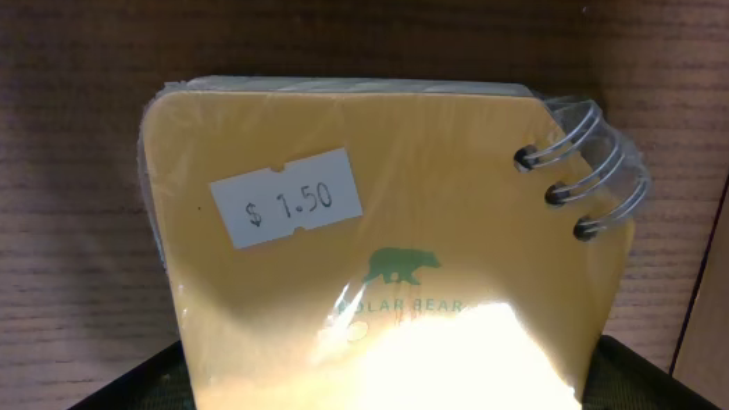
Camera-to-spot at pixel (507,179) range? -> about 0.072 m
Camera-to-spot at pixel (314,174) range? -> about 0.070 m
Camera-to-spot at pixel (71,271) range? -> about 0.088 m
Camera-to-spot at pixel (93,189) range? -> about 0.082 m
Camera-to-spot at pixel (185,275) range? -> about 0.074 m
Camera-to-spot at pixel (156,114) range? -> about 0.066 m
